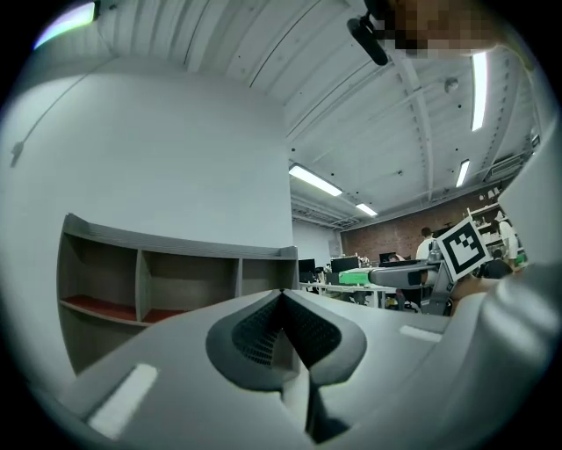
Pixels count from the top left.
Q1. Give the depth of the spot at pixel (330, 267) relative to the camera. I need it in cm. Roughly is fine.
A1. Approximately 278 cm

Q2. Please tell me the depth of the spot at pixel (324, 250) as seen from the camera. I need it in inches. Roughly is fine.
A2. Approximately 184 in

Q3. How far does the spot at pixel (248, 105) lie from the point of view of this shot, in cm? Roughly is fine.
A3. Approximately 84 cm

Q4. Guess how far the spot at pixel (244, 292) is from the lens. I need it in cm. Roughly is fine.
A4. Approximately 51 cm

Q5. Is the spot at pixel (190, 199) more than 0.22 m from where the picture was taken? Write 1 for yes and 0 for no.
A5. 1

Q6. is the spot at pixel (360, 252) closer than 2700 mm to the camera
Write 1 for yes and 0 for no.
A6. 0

